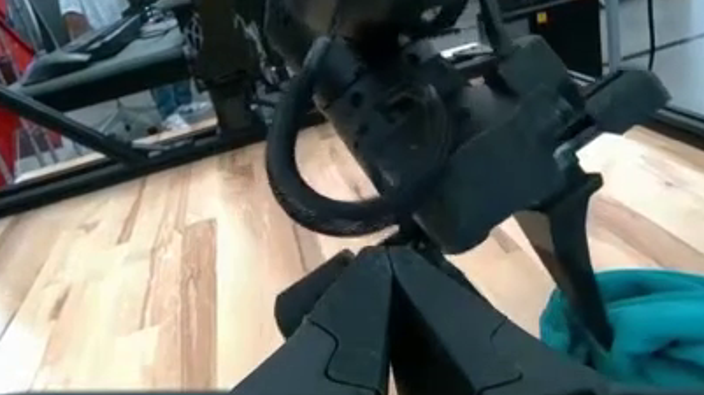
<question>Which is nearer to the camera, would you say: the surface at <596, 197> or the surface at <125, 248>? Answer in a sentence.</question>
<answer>Checking the surface at <596, 197> against the surface at <125, 248>, the one with less depth is the surface at <596, 197>.</answer>
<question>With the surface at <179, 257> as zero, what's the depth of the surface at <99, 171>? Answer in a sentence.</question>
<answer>The range offset of the surface at <99, 171> beyond the surface at <179, 257> is 23.5 cm.</answer>
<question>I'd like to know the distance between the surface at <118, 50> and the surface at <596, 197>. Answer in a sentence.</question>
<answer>The distance from the surface at <118, 50> to the surface at <596, 197> is 101.2 cm.</answer>
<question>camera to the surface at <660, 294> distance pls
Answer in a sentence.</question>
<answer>The distance from the camera to the surface at <660, 294> is 29.1 cm.</answer>
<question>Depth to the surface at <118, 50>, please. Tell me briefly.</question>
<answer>The surface at <118, 50> sits 114.0 cm from the camera.</answer>
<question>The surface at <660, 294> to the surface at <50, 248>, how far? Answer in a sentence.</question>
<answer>The surface at <660, 294> and the surface at <50, 248> are 56.6 cm apart.</answer>
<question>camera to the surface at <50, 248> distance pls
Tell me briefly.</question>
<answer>The depth of the surface at <50, 248> is 59.5 cm.</answer>
